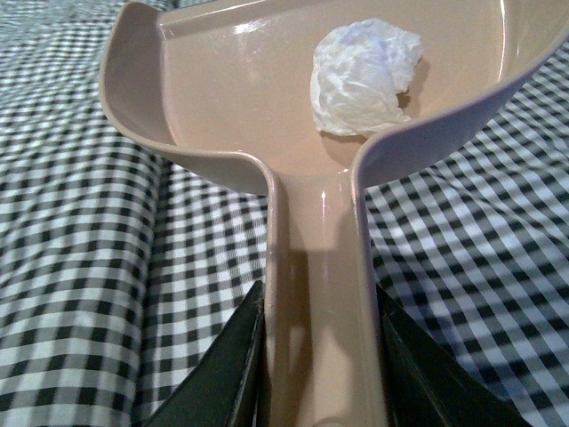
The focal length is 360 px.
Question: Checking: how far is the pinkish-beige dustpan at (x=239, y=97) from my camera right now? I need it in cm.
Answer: about 20 cm

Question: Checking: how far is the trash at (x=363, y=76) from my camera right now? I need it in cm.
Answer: about 15 cm

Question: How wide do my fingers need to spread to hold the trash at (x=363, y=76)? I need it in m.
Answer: about 0.04 m

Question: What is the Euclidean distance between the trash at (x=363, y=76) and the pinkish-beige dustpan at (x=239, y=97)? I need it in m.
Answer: about 0.08 m

